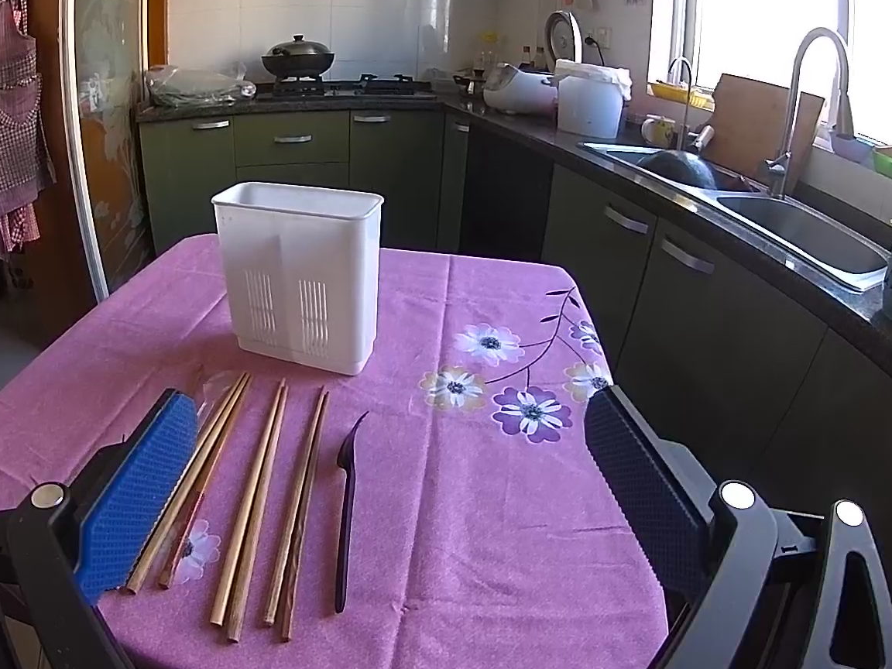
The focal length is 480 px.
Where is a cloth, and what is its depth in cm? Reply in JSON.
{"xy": [466, 512], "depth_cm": 29.7}
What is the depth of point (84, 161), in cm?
123.9
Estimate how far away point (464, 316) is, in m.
0.535
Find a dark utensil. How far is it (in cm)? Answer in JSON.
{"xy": [345, 498], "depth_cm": 30.2}
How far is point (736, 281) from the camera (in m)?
0.582
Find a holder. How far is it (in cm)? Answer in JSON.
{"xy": [300, 277], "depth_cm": 39.6}
